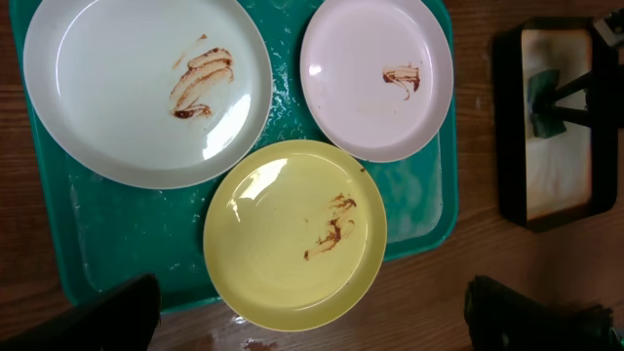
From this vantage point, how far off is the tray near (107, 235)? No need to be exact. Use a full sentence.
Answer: The image puts the tray near (107, 235) at a depth of 272 millimeters.
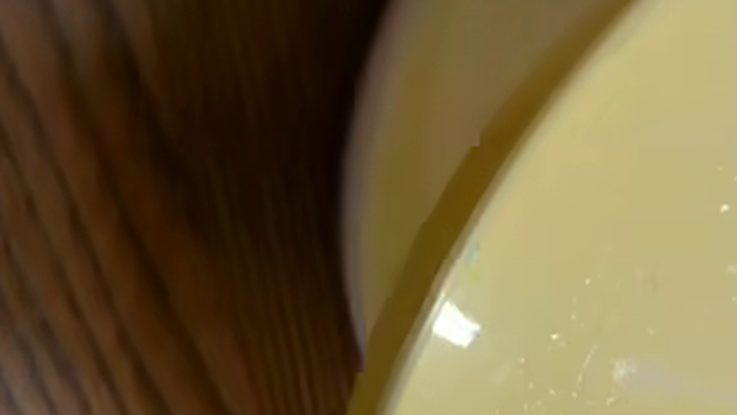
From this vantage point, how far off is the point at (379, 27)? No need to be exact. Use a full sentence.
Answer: The image puts the point at (379, 27) at a depth of 165 millimeters.
